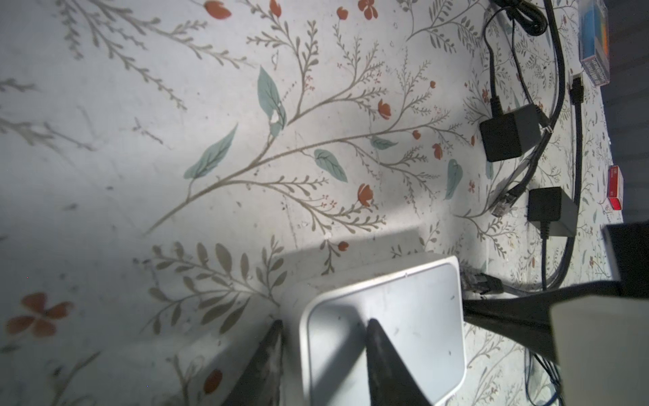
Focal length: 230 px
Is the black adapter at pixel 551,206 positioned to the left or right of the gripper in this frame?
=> Right.
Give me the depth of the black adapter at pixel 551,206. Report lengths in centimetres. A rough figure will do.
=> 23 centimetres.
